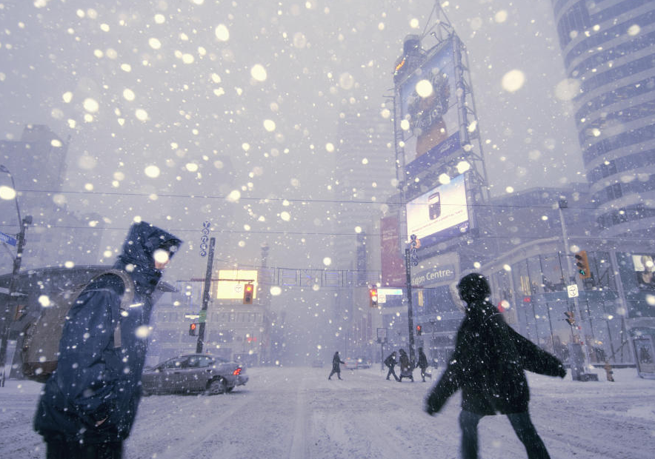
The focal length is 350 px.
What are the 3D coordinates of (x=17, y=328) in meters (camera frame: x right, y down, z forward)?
(-15.39, 4.91, 17.82)

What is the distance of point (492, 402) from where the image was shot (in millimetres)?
2762

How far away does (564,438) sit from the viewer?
562 centimetres

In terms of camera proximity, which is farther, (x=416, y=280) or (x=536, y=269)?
(x=416, y=280)

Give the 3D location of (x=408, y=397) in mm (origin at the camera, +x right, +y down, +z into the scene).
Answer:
(2529, 5218, 10785)

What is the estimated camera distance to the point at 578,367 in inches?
643

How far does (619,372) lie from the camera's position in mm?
22203

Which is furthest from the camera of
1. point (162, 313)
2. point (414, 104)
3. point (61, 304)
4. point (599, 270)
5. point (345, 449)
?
point (162, 313)

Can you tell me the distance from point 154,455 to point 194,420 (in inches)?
110

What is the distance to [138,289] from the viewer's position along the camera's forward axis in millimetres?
2429

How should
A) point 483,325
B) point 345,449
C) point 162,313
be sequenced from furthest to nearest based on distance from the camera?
point 162,313 > point 345,449 > point 483,325

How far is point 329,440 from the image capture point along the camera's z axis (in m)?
5.62

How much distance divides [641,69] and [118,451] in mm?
72849

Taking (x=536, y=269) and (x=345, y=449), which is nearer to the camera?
(x=345, y=449)

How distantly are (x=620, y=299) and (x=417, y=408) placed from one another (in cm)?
2463

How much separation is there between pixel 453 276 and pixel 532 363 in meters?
48.7

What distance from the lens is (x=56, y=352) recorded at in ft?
6.88

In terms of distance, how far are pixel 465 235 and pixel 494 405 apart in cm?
4215

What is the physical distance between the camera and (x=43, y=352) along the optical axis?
2.09 m

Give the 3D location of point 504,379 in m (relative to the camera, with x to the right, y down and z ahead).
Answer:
(1.40, 1.18, 2.72)

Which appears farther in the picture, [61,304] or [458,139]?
[458,139]

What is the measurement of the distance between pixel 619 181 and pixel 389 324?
1807 inches

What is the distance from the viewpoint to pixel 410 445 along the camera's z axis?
5263mm
